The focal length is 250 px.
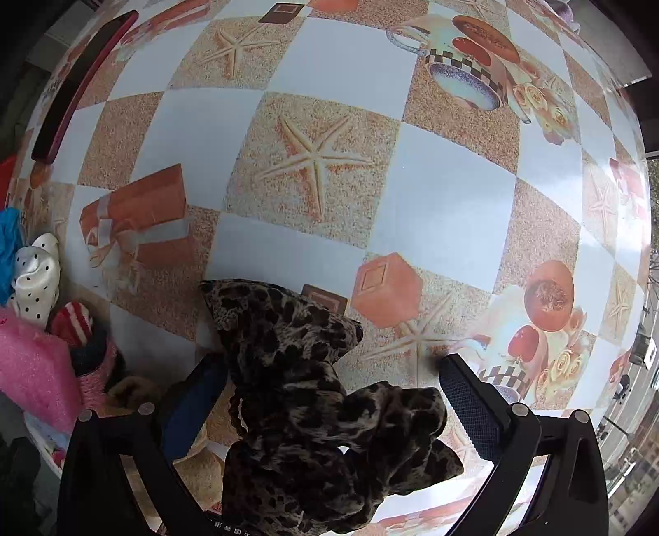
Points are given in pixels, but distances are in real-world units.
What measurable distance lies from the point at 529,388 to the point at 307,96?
0.204m

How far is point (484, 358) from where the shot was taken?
4.31 inches

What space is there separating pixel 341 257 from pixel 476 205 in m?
0.067

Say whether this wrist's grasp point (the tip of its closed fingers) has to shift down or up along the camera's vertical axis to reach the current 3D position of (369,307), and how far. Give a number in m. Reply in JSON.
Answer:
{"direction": "up", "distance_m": 0.026}

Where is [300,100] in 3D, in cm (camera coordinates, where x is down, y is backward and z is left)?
(-8.2, -9.3, 1.4)

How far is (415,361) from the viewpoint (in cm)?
10.9

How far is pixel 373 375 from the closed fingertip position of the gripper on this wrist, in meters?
0.027

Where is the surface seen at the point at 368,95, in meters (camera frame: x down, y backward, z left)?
(-0.085, -0.093, -0.016)

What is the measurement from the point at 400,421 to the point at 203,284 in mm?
94

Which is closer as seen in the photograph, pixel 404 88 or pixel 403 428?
pixel 403 428

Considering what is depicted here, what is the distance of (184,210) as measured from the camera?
0.328 feet

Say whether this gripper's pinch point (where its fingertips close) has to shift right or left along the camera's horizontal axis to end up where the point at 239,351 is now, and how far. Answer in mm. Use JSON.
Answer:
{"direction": "left", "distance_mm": 35}

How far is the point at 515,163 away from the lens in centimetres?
9.6

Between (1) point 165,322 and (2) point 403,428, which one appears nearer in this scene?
(2) point 403,428

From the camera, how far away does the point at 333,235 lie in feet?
0.334

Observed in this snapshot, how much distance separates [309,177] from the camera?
0.099 metres

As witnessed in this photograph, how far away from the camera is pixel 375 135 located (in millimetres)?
96

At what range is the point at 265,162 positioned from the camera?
0.098m

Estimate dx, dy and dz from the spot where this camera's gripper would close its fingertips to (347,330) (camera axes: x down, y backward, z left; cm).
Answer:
(-1.8, 3.5, -0.5)

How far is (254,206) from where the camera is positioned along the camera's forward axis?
100mm

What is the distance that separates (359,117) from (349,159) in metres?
0.022

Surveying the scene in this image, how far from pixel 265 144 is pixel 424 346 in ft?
0.377

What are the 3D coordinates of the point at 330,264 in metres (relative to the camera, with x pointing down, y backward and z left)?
(-0.007, -0.103, 0.001)

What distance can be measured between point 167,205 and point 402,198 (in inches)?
4.26
